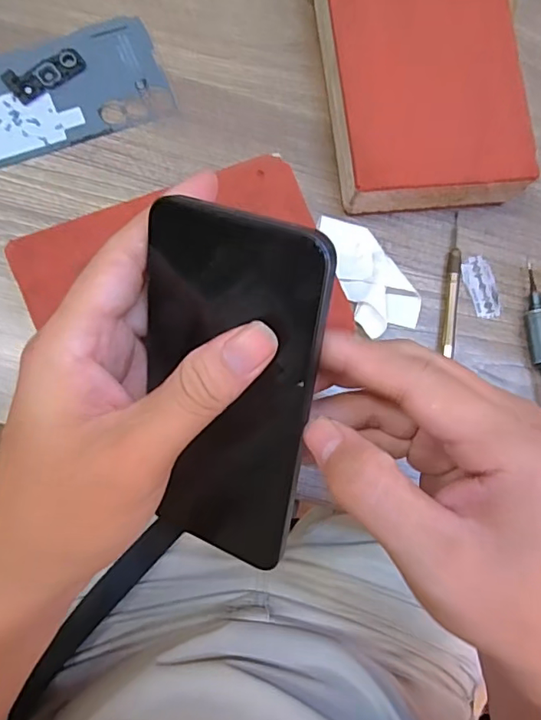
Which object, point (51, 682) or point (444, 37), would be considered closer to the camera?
point (444, 37)

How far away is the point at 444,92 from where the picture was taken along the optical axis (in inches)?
12.65

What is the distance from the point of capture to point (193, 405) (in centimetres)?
18.8

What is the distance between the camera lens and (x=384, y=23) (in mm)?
326

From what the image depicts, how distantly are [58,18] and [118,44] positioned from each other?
4.0cm

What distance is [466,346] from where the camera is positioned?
336 millimetres

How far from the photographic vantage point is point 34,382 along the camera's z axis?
19.1cm

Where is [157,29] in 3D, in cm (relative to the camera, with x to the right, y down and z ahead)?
(-7.3, -21.4, 34.9)

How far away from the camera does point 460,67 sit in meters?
0.325

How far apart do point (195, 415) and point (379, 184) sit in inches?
7.58

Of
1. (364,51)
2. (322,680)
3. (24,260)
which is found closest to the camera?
(24,260)

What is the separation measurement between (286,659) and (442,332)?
25.3cm

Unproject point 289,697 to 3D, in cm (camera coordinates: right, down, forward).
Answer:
(1.2, 21.5, 32.4)

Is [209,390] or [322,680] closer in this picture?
[209,390]

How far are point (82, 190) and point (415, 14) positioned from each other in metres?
0.234

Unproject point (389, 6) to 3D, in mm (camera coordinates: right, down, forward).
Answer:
(74, -218, 326)

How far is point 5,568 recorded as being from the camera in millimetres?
194

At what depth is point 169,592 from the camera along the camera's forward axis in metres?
0.436

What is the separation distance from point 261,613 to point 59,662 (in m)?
0.162

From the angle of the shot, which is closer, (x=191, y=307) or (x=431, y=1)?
(x=191, y=307)

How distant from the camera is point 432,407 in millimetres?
181

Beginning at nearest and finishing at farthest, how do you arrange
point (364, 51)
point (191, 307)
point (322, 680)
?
point (191, 307) < point (364, 51) < point (322, 680)

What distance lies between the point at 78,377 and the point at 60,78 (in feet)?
0.792
